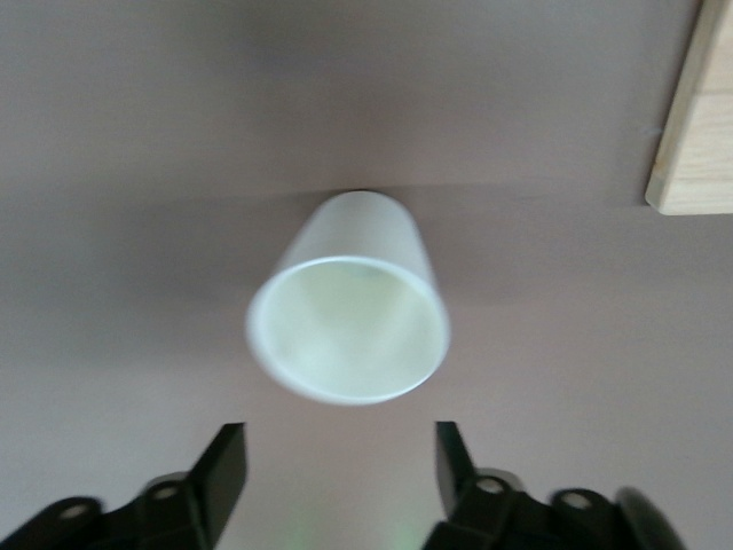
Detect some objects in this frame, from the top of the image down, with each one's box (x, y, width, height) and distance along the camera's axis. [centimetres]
1. light wooden board: [646, 0, 87, 214]; 20.0 cm
2. white cup: [246, 191, 204, 213]; 18.7 cm

